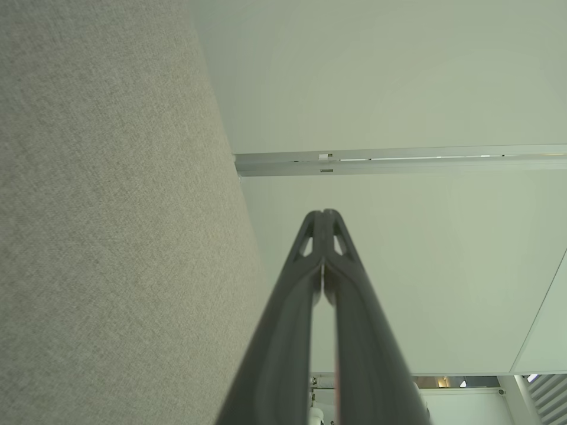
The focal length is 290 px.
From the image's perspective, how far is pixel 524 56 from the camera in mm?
510

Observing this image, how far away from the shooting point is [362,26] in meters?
0.548

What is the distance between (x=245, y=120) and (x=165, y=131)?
504 mm

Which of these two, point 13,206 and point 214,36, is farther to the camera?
point 214,36

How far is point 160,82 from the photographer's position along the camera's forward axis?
0.237 m

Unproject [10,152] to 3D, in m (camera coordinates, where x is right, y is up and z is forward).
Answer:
(-0.121, 0.027, 0.135)

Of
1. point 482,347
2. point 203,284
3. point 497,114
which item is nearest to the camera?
point 203,284

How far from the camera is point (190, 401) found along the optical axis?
0.280m

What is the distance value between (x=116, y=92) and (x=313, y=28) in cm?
50.9

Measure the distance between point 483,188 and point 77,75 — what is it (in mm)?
818

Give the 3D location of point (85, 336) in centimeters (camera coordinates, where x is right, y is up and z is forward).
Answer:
(-11.2, -7.0, 17.4)

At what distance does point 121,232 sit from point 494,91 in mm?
714

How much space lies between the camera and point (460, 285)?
87.9 cm

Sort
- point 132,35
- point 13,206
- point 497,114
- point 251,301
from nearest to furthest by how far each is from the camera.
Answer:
point 13,206 → point 132,35 → point 251,301 → point 497,114

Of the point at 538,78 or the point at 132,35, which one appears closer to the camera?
the point at 132,35

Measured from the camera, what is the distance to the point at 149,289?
224 mm

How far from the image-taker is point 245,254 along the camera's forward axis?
18.03 inches

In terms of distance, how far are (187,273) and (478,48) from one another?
0.657m

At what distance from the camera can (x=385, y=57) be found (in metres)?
0.572

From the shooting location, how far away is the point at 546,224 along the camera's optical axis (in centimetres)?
70.2

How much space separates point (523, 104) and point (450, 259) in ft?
1.531

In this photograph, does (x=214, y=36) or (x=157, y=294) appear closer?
(x=157, y=294)

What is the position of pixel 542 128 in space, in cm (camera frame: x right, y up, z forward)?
(57.7, 18.8, 57.4)
